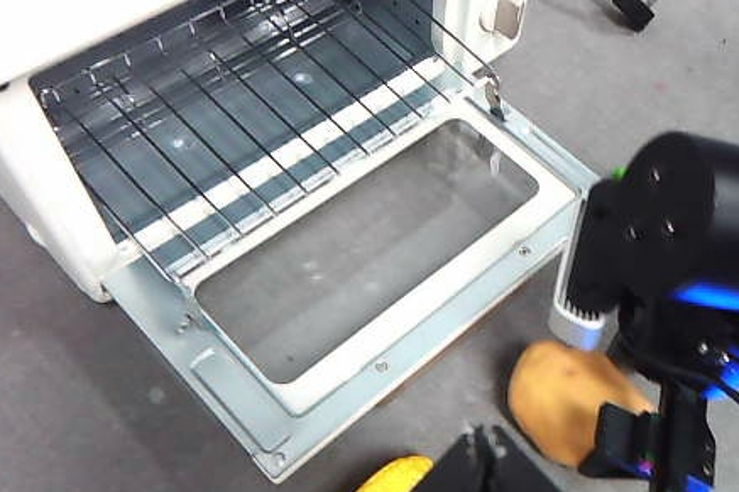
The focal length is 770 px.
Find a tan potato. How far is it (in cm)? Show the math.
Location: (560, 384)
Opposite edges: (521, 429), (611, 362)
Size in the image = sqrt((611 - 521)**2 + (429 - 362)**2) = 112 px
Physical size ~ 6.7 cm
Distance from the camera = focal length * physical size / size in the image = 770 * 6.7 / 112 = 46.1 cm
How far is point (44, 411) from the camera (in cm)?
45.0
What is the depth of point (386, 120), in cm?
54.5
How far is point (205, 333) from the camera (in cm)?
43.8
